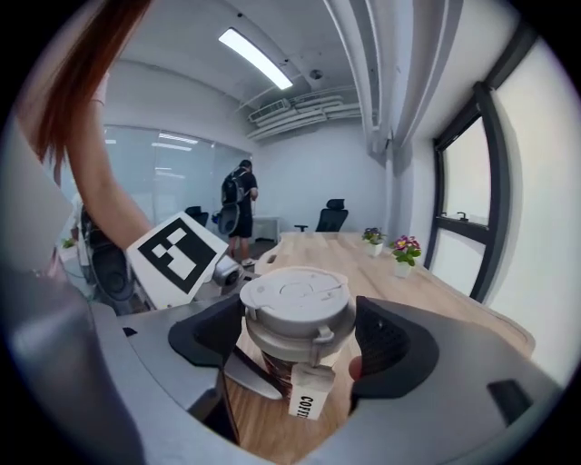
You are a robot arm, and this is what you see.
What's the depth of pixel column 310, row 137 in this frame? Roughly is fine. 271 cm
Tell me: pixel column 384, row 148 or pixel column 316, row 165, which is nearer the camera? pixel column 384, row 148
Of pixel column 371, row 232 and pixel column 203, row 171, which lies nearer to the camera? pixel column 371, row 232
How far into the scene is pixel column 282, row 115, counting from the camera? Roughly is fine. 236 cm
How far apart, point to point, are pixel column 227, row 113 and pixel column 316, row 165? Roughly is fine. 240 cm
Where along the depth axis is pixel column 227, row 113, counting from the camera? Roughly is fine. 233 cm
Distance, pixel column 203, row 171 to pixel column 371, row 232? Roughly is fine. 311 cm
